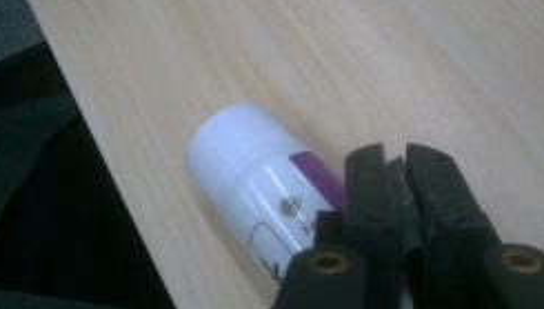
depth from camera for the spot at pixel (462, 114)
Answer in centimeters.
13.9
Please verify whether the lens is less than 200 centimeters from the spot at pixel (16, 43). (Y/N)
Y
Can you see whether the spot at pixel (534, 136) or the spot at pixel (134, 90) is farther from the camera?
spot at pixel (134, 90)
